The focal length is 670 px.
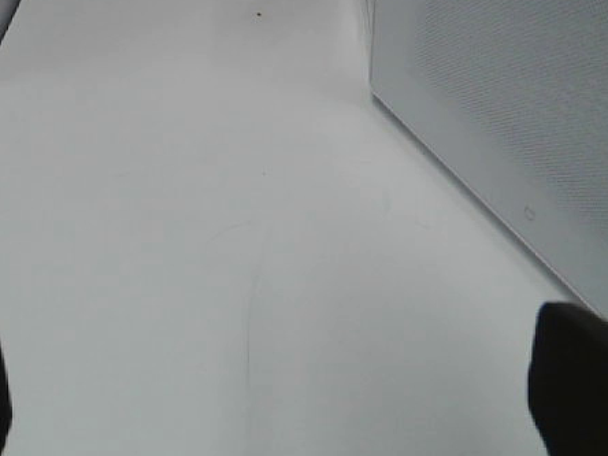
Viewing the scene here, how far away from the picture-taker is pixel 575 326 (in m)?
0.110

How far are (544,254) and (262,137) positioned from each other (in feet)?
0.713

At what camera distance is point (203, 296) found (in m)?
0.421

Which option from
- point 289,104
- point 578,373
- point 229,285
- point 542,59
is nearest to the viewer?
point 578,373

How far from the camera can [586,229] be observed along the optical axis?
0.376m

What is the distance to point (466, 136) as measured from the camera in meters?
0.443

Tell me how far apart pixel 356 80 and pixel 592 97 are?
9.71 inches

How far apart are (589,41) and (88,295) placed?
12.45 inches

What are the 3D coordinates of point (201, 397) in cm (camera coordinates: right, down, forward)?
(-5.7, 9.5, 37.7)

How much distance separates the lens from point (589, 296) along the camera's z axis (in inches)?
15.85

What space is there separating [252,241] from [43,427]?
168mm

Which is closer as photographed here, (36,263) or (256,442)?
(256,442)

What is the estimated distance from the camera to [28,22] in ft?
2.081

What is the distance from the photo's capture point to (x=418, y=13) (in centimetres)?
43.6

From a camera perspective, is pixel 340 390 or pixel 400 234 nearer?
pixel 340 390

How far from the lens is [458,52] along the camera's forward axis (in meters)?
0.413

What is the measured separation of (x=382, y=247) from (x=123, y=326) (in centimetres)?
17.0

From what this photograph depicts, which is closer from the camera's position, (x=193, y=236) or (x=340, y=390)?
(x=340, y=390)

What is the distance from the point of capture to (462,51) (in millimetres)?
410

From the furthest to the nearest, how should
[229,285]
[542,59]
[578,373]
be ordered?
1. [229,285]
2. [542,59]
3. [578,373]

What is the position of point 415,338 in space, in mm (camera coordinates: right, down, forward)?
(64, 64, 396)

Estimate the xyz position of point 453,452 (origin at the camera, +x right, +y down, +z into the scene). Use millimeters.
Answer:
(76, 114, 353)

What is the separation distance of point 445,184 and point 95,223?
0.245 meters
